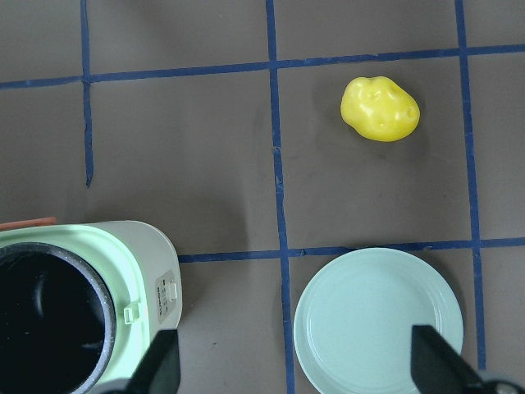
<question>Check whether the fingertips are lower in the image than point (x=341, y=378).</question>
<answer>no</answer>
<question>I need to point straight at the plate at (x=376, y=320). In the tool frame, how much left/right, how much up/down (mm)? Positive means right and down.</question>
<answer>126, 122</answer>
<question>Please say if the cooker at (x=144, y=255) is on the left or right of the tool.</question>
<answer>left</answer>
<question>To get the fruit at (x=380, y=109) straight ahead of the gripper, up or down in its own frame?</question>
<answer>up</answer>
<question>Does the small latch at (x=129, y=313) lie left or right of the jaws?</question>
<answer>left</answer>
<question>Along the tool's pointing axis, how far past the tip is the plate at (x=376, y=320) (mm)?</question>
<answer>298</answer>
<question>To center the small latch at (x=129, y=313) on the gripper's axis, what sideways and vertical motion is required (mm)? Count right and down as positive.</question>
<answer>-123, 50</answer>
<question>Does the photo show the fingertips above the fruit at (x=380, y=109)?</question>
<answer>no</answer>
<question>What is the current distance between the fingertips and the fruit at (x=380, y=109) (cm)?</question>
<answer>33.1</answer>
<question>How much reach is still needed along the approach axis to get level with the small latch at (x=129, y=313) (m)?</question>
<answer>0.145</answer>
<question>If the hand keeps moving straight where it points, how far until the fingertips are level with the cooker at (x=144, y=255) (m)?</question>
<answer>0.194</answer>
